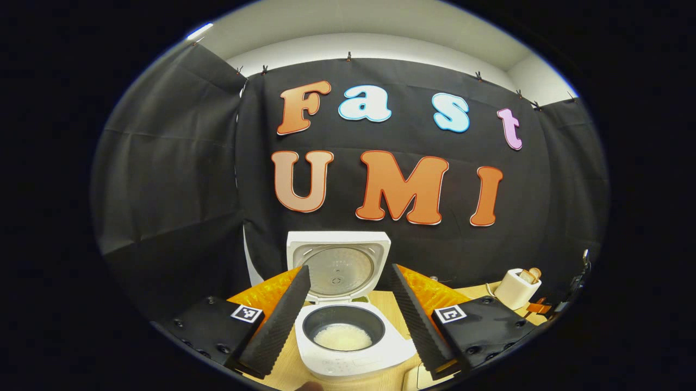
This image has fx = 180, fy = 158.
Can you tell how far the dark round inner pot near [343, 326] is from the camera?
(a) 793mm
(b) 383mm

(b) 383mm

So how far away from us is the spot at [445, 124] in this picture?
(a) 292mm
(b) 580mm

(b) 580mm

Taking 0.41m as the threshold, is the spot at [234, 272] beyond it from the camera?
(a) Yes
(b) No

(a) Yes

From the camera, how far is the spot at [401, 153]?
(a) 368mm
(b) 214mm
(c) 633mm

(c) 633mm

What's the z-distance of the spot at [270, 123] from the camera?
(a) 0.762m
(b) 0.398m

(a) 0.762m

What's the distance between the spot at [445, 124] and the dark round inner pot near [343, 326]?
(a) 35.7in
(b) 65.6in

(a) 35.7in

